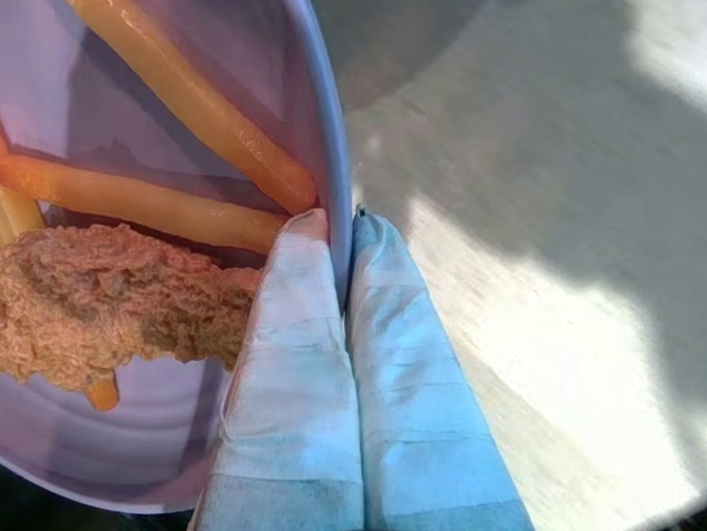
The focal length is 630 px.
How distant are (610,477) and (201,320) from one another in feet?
0.643

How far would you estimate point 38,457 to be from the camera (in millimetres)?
179

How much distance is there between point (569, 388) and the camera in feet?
0.851

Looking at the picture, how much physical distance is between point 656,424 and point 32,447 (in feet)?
0.737

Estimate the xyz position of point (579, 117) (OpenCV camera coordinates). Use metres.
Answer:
(0.076, -0.050, 0.225)

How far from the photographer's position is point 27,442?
0.182 metres

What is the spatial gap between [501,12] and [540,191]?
64mm

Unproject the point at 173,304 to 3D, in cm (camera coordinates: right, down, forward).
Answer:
(-4.6, 1.0, 15.4)

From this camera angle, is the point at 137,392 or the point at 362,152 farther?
the point at 362,152

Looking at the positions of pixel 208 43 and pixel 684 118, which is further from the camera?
pixel 684 118

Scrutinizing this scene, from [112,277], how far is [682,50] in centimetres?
18.7

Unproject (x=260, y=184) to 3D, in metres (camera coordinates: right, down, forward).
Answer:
(-0.022, -0.019, 0.144)

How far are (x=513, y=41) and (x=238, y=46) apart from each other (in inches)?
4.73

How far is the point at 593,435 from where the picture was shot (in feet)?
0.862

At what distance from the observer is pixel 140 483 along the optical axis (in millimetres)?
170

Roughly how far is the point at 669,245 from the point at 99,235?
0.619 ft

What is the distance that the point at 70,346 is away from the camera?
159 millimetres

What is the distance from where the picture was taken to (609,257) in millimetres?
237

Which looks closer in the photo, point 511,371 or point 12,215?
point 12,215

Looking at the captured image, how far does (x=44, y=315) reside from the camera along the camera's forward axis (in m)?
0.159

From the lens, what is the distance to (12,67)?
6.75 inches
